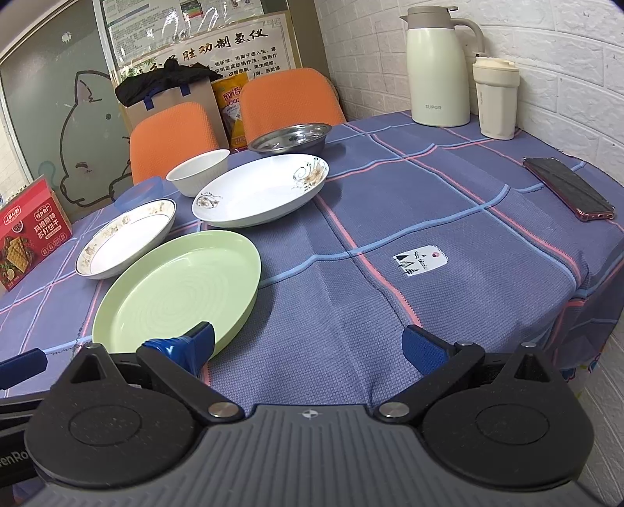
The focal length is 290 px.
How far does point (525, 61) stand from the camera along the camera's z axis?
31.8cm

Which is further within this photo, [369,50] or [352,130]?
[369,50]

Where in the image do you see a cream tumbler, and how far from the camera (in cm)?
(495,98), 36.1 cm

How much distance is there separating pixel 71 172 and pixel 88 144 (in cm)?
20.9

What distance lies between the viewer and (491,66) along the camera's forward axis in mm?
330

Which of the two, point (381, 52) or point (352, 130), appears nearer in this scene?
point (352, 130)

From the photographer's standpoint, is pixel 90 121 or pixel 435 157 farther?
pixel 90 121

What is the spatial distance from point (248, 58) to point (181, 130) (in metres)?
0.618

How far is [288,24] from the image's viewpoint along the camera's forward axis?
3.592ft

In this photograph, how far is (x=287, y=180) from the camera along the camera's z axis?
0.395 metres

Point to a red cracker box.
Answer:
(29,234)

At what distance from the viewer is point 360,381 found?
6.15 inches

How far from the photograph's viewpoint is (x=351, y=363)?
0.549 feet

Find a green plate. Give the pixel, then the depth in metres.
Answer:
(176,289), 0.261 metres

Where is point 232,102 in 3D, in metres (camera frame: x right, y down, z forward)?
(-0.368, -0.705, 1.187)

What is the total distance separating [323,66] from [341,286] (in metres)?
1.447

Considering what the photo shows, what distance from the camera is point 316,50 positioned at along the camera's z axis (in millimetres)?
1213

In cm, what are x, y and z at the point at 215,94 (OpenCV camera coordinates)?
(-44.9, -74.7, 116.0)

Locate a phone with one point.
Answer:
(568, 189)

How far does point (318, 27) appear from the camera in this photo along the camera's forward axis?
3.708 feet

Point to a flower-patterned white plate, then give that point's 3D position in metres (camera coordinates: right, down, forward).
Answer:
[261,189], at (-0.070, -0.091, 0.399)

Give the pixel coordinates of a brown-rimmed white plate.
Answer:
(125, 238)

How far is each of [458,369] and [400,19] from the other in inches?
34.81
